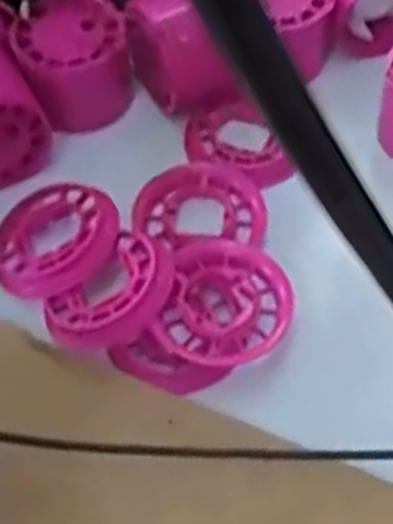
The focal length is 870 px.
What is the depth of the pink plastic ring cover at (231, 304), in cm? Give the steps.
Edges: (150, 323), (291, 323)
Physical size ≈ 5.6 cm
Size in the image = 291 − 150 = 141 px
Depth = focal length × physical size ÷ size in the image = 870 × 5.6 ÷ 141 = 34.6 cm
